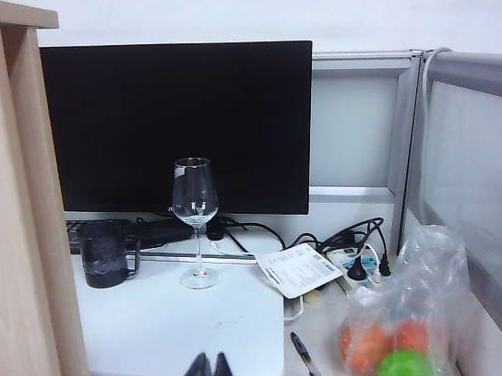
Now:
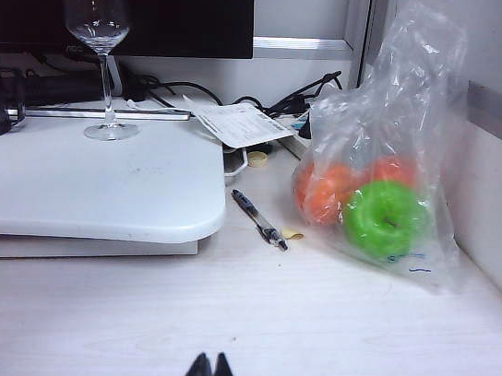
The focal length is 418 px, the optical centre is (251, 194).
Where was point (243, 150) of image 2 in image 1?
[300, 297]
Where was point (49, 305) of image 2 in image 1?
out of view
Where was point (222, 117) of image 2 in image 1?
[284, 264]
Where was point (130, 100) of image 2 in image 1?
[213, 242]
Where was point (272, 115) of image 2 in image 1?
[326, 250]
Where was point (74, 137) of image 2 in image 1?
[173, 285]
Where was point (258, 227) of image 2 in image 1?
[311, 374]
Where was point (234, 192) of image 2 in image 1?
[293, 334]
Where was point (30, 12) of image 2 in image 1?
[145, 185]
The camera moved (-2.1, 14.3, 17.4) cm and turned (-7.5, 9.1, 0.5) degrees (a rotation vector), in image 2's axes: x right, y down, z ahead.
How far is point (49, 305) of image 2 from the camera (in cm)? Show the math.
In image 1: out of view, so can't triangulate
Depth by eye: about 36.1 cm
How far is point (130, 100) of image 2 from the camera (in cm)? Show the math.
In image 1: (213, 242)
Lens distortion: small
Corrected for the turn = (213, 242) rotated by (7.5, -9.1, -0.5) degrees = (145, 188)
Shift in y = 188 - 100 = 88 px
Pixels from centre = 188 - 194 = -6 px
Depth = (focal length * move down - pixels from centre * move ahead) / shift = (418 * 14.3 - (-6) * 17.4) / 88 = (5977.4 - (-104.4)) / 88 = 6081.8 / 88 = 69.1 cm
